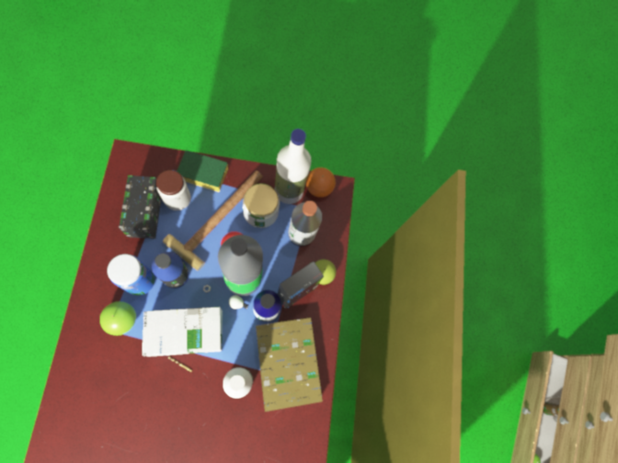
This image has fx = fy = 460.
[INFO] depth reading for the point at [156, 274]: 100 cm
[INFO] depth reading for the box at [300, 285]: 98 cm
[INFO] depth reading for the bottle at [267, 305]: 99 cm
[INFO] depth reading for the sponge at [202, 170]: 117 cm
[INFO] depth reading for the book at [288, 364]: 106 cm
[INFO] depth reading for the point at [286, 288]: 97 cm
[INFO] front-most of the point at [183, 39], the point at [315, 381]: the point at [315, 381]
[INFO] distance from camera to the point at [509, 205]: 226 cm
